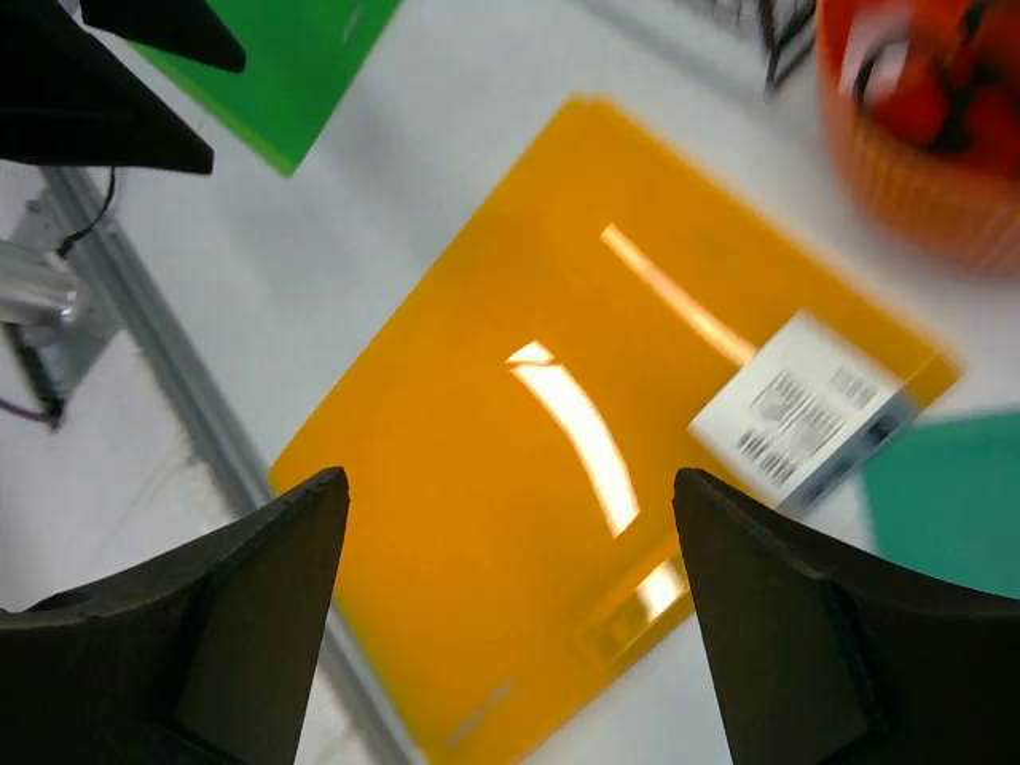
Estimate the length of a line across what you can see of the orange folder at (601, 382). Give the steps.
True span ≈ 31.7 cm
Opposite edges: (342, 610), (775, 230)
Apparent span = √((775 − 342)² + (610 − 230)²) = 576 px
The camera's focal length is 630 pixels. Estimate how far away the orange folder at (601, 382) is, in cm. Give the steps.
Distance from the camera = focal length × true span / apparent span = 630 × 31.7 / 576 = 34.7 cm
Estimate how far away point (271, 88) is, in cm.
46.9
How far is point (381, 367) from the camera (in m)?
0.39
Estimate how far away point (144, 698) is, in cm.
6.8
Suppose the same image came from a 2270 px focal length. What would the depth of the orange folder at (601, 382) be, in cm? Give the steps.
Distance from the camera = focal length × true span / apparent span = 2270 × 31.7 / 576 = 124.9 cm
